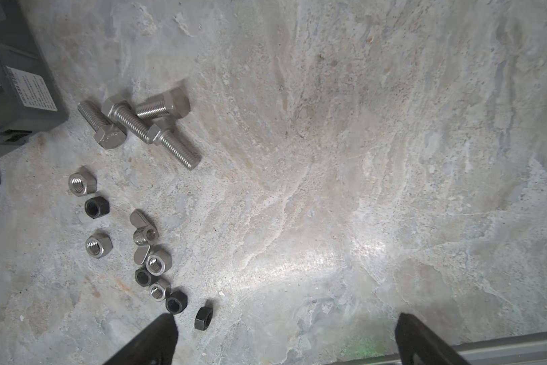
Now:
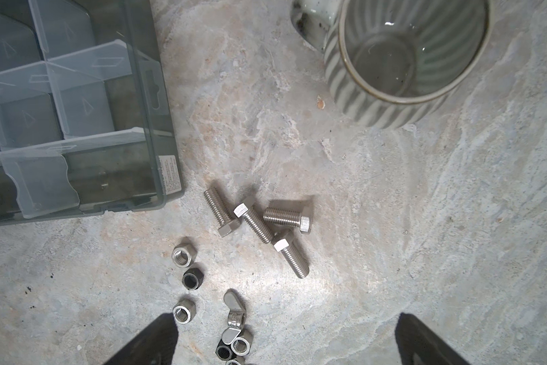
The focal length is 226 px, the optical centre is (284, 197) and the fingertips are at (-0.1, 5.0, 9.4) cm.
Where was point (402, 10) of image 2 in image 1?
out of view
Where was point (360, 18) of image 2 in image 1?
out of view
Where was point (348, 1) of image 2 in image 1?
out of view
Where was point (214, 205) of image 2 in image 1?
[89, 117]
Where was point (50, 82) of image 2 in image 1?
out of view
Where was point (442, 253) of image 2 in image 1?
[323, 99]
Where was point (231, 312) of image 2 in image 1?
[138, 230]
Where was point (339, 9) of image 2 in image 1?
out of view
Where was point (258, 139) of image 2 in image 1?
[117, 38]
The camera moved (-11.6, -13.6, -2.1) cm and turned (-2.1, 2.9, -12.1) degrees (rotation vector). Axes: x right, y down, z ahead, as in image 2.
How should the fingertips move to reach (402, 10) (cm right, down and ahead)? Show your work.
In image 1: out of view, so can't triangulate
Estimated depth ≈ 17.5 cm
Right of the camera ≈ 9.1 cm
Down from the camera ≈ -13.6 cm
From the fingertips = (right, down, depth) - fingertips = (9.1, -13.6, 17.5) - (-0.1, 5.0, 9.4) = (9.2, -18.6, 8.1) cm
Between the fingers? no
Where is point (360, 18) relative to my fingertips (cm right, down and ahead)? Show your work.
In image 1: out of view, so can't triangulate
Estimated depth ≈ 16.7 cm
Right of the camera ≈ 5.7 cm
Down from the camera ≈ -12.4 cm
From the fingertips = (right, down, depth) - fingertips = (5.7, -12.4, 16.7) - (-0.1, 5.0, 9.4) = (5.8, -17.4, 7.3) cm
Between the fingers? no
